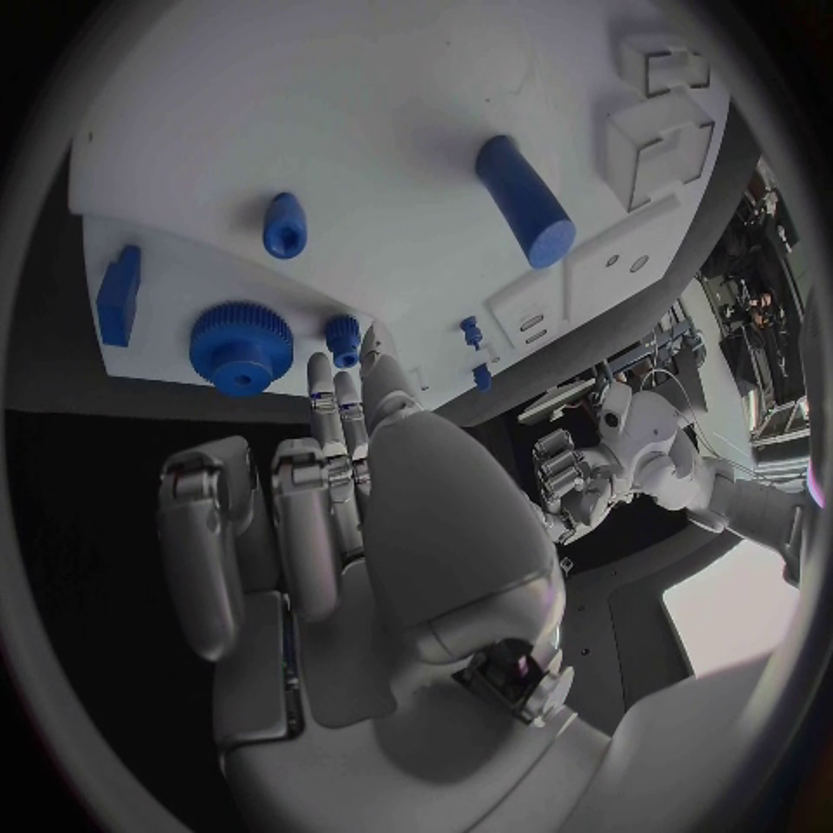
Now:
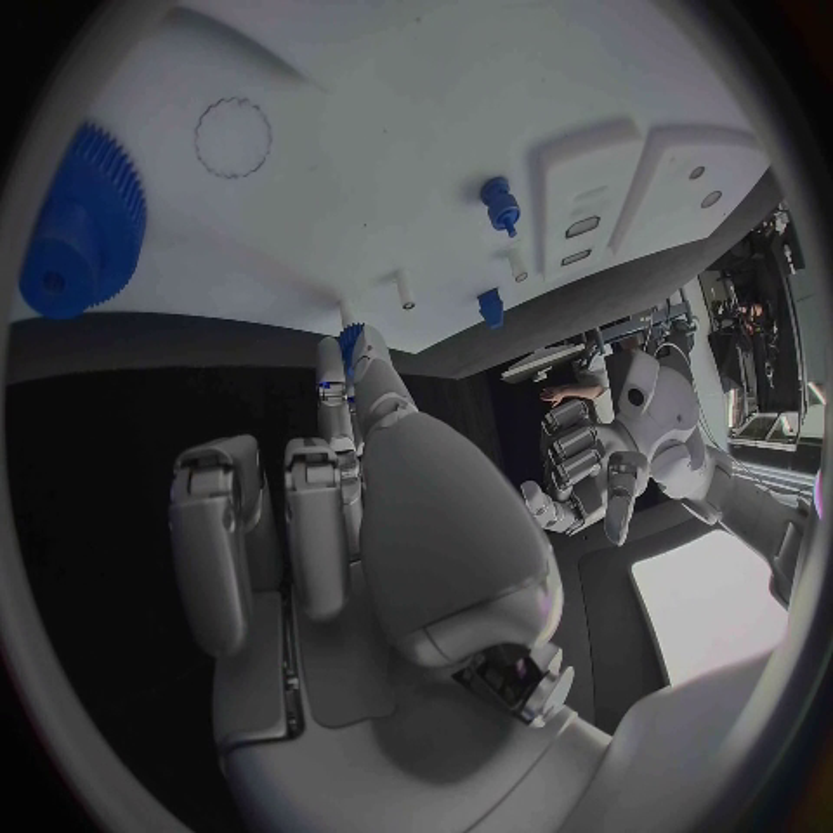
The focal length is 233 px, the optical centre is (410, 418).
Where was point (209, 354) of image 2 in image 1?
[289, 417]
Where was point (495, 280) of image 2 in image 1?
[483, 359]
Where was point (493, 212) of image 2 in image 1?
[467, 337]
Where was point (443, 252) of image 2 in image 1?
[443, 355]
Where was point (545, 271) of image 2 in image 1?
[516, 349]
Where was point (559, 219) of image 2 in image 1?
[512, 326]
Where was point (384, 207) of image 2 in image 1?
[408, 344]
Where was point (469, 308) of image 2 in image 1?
[467, 377]
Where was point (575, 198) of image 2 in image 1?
[518, 314]
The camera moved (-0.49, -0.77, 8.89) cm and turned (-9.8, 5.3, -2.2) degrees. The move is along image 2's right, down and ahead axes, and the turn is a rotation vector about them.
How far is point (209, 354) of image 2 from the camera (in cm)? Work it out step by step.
Match in image 1: (289, 417)
Lens distortion: too large to triangulate
Estimated depth: about 13.3 cm
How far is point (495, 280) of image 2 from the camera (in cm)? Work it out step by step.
Match in image 1: (483, 359)
Lens distortion: too large to triangulate
Estimated depth: about 16.6 cm
